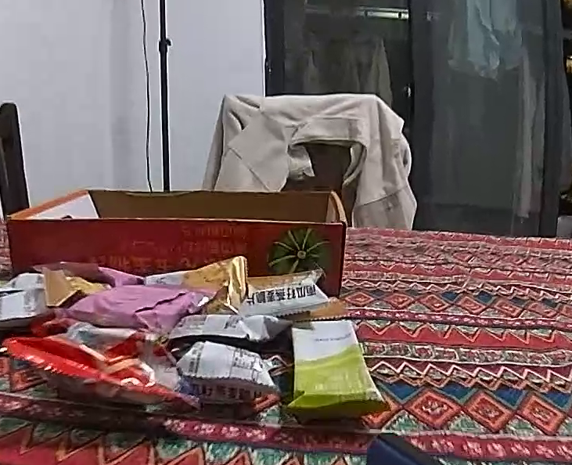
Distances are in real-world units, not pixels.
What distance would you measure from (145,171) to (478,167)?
150.1 centimetres

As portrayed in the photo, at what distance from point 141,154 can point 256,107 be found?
0.82 metres

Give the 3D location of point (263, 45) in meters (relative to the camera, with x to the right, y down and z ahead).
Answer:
(-0.066, -0.689, 2.076)

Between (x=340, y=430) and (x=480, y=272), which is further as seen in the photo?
(x=480, y=272)

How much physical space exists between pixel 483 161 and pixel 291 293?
7.954 feet

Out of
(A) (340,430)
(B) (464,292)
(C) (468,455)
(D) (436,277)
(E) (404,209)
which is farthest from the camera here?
(E) (404,209)

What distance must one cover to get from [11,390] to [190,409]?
0.373 feet

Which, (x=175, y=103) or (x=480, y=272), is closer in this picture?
(x=480, y=272)

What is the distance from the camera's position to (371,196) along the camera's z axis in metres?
1.46

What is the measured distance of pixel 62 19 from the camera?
5.463 feet

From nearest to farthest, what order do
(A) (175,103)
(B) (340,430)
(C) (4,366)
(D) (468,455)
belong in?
(D) (468,455) → (B) (340,430) → (C) (4,366) → (A) (175,103)

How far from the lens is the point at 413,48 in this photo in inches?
83.62

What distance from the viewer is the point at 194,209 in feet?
2.39

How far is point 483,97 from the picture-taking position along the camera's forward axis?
2560 mm

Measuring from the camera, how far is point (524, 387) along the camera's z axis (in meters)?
0.35

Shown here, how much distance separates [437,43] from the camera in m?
2.48

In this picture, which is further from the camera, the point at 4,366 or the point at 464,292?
the point at 464,292

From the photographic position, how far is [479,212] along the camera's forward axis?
2.63 meters

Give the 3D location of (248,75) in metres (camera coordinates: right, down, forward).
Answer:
(-0.124, -0.578, 2.089)

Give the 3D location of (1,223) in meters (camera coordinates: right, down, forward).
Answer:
(-0.455, -0.022, 0.861)

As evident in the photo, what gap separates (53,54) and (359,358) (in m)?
1.61

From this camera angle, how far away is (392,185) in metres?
1.45

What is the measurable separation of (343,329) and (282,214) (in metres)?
0.36
